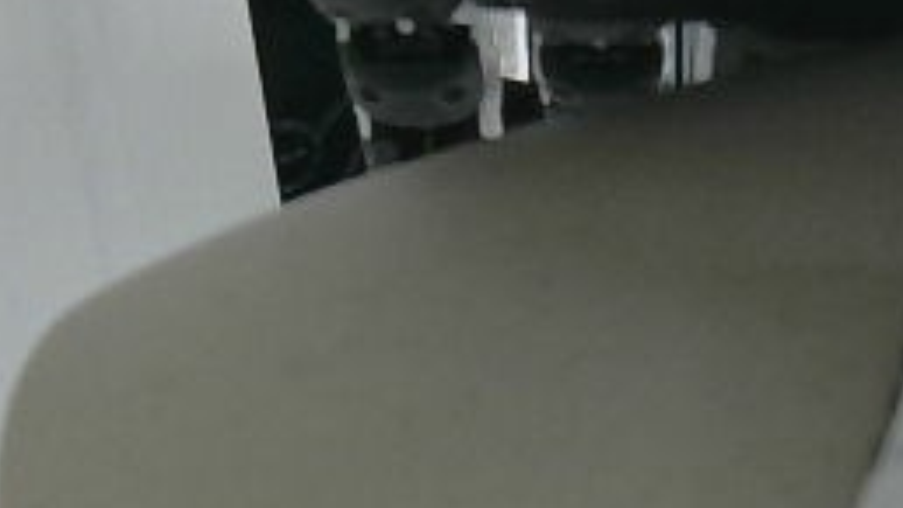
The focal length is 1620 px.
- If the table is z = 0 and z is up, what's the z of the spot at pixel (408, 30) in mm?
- around 209 millimeters
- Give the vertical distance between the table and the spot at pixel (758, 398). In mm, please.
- around 253 millimeters
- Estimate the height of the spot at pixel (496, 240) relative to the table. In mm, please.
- around 231 millimeters
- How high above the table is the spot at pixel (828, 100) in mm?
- around 255 millimeters
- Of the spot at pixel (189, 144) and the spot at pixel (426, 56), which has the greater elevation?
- the spot at pixel (426, 56)
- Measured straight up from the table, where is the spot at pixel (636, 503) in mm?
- around 246 millimeters
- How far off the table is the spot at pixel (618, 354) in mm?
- around 243 millimeters
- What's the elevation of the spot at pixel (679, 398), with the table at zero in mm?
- around 248 millimeters
